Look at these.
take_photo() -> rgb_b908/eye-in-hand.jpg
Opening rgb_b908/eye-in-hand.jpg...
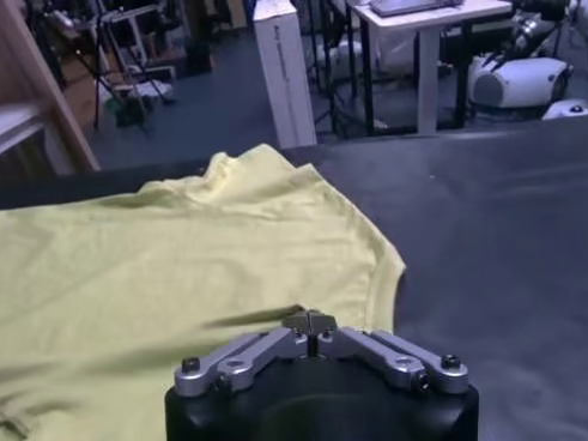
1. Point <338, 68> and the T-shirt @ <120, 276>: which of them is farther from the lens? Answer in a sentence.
Between point <338, 68> and the T-shirt @ <120, 276>, the greater distance from the camera belongs to point <338, 68>.
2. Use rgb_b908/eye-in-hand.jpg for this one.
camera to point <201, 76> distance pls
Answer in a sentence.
The picture puts point <201, 76> at a depth of 15.3 feet.
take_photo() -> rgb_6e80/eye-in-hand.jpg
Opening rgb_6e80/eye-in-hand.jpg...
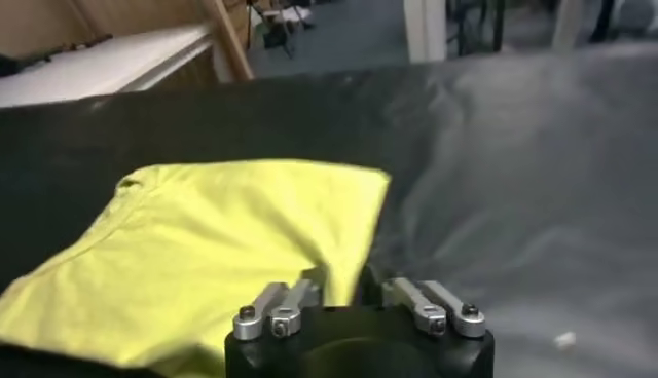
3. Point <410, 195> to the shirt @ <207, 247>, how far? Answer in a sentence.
The direct distance between point <410, 195> and the shirt @ <207, 247> works out to 0.6 feet.
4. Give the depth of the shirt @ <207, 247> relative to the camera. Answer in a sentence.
The distance from the camera to the shirt @ <207, 247> is 0.9 feet.
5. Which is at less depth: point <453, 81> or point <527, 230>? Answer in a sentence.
Of point <453, 81> and point <527, 230>, the camera is closer to point <527, 230>.
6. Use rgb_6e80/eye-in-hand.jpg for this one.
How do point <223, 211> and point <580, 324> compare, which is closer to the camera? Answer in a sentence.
Of point <223, 211> and point <580, 324>, nearest the camera position is point <580, 324>.
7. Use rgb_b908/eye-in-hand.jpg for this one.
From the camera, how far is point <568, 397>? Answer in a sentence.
Point <568, 397> lies at roughly 0.7 feet from the camera.
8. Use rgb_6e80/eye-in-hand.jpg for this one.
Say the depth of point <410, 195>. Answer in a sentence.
The camera is separated from point <410, 195> by 1.0 feet.
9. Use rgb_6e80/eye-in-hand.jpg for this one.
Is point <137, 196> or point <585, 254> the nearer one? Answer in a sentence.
Of point <137, 196> and point <585, 254>, the shallower in depth is point <585, 254>.
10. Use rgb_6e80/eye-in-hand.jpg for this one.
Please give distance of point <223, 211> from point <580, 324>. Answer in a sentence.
Measured in 3D, the distance from point <223, 211> to point <580, 324> is 0.9 feet.
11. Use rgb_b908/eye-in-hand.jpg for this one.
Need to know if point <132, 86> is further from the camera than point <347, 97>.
yes
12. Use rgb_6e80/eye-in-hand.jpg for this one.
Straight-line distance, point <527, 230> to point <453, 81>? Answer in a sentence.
Going straight from point <527, 230> to point <453, 81> covers 0.8 feet.
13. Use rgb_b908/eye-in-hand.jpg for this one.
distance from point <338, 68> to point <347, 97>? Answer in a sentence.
The 3D distance between point <338, 68> and point <347, 97> comes to 1.7 feet.
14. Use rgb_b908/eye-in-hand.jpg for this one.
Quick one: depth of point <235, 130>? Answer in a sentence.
Seen from the camera, point <235, 130> lies at a depth of 9.9 feet.
